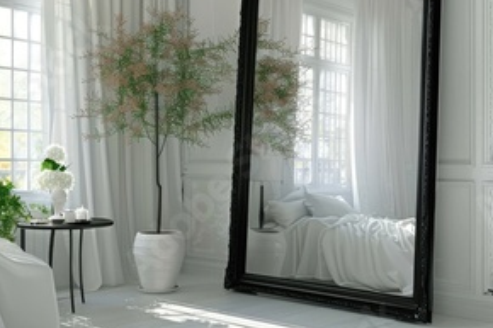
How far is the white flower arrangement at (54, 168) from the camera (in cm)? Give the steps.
Opposite edges: (53, 144), (53, 192)
Actual span ≈ 33.3 cm
Span in the image = 192 - 144 = 48 px
Focal length ≈ 720 px
Depth = focal length * actual span / span in the image = 720 * 33.3 / 48 = 499.5 cm
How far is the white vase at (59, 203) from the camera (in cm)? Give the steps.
Opposite edges: (58, 188), (60, 214)
Actual span ≈ 18.2 cm
Span in the image = sqrt((60 - 58)^2 + (214 - 188)^2) = 26 px
Depth = focal length * actual span / span in the image = 720 * 18.2 / 26 = 504.0 cm
